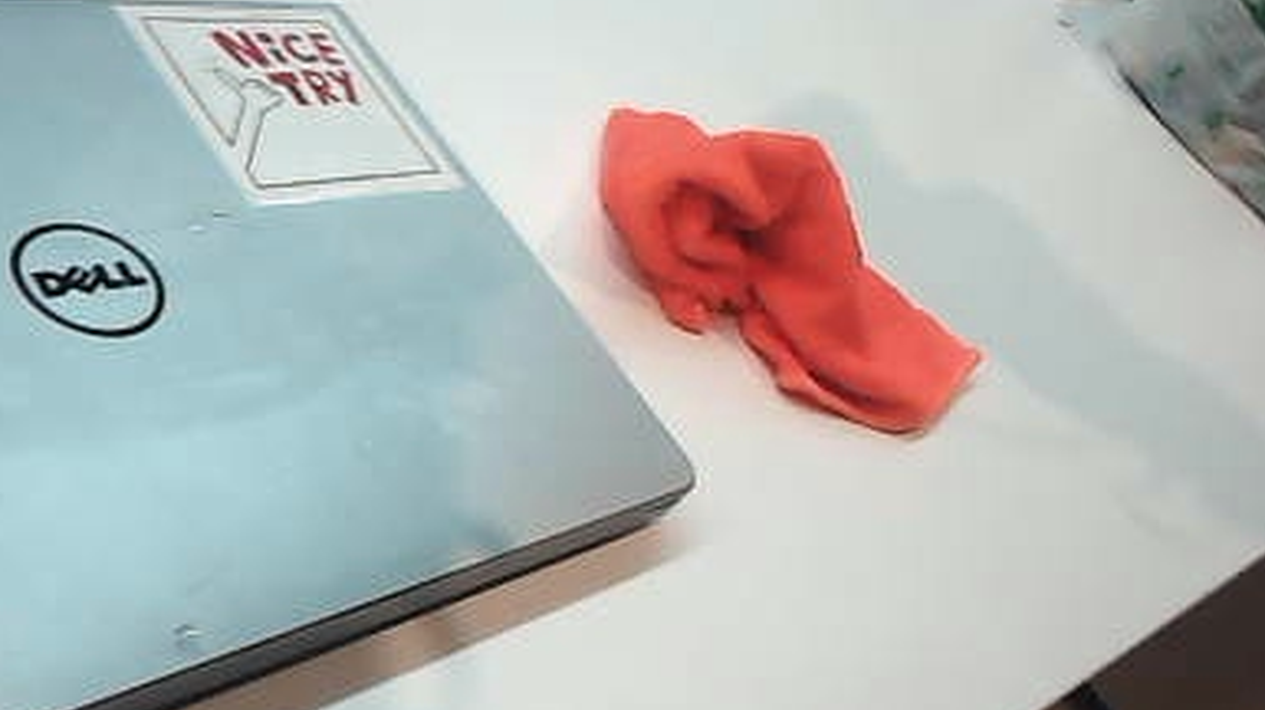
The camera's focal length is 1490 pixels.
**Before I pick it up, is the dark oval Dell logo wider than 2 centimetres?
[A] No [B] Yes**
[B] Yes

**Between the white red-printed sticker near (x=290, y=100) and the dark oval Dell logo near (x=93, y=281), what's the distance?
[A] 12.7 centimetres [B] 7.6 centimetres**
[A] 12.7 centimetres

